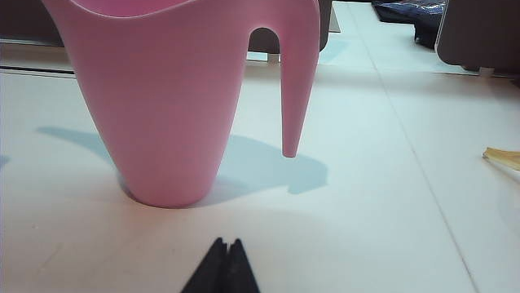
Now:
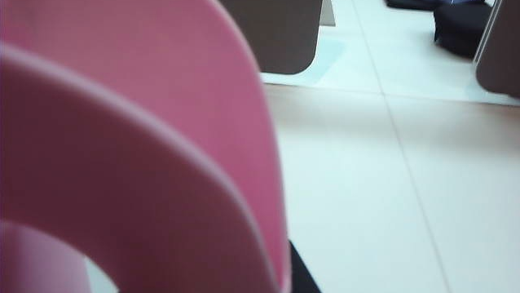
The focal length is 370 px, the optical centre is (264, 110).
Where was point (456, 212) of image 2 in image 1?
[418, 118]
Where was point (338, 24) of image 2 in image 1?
[343, 32]
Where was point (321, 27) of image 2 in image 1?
[330, 32]
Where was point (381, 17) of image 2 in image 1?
[375, 27]
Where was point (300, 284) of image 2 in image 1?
on the gripper
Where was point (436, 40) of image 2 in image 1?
[415, 40]
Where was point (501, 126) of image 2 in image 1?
[455, 84]
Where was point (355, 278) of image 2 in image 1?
[356, 140]
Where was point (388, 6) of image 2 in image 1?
[381, 20]
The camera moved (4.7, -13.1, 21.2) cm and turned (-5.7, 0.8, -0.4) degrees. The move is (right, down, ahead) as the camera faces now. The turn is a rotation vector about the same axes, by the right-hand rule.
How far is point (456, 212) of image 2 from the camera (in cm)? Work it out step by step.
Match in image 1: (418, 118)
Lens distortion: small
With the camera's turn undone = (418, 118) rotated by (5.7, -0.8, 0.4) degrees = (412, 82)
Parallax in y = 82 - 212 = -130 px
Pixels from centre = 82 - 110 = -28 px
Depth = (focal length * move down - pixels from centre * move ahead) / parallax = (370 * (-13.1) - (-28) * 21.2) / (-130) = (-4847 - (-593.6)) / (-130) = -4253.4 / (-130) = 32.7 cm
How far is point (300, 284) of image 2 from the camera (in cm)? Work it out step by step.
Match in image 1: it moves with the camera, so can't triangulate
Estimated depth ≈ 8.1 cm
